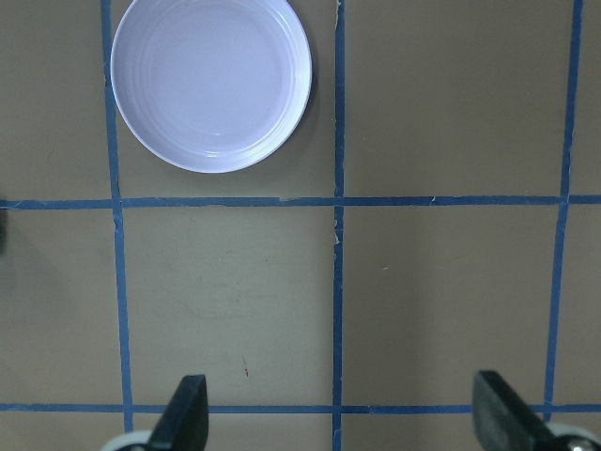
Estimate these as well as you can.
Suppose you drive the end effector forward by 740 mm. Would you still come up short of the plate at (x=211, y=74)? Write 1 for yes and 0 for no. 0
How much do the fingers need to go left or right to get in line with the plate? Answer in millimetres. Use signs: + is left. +110
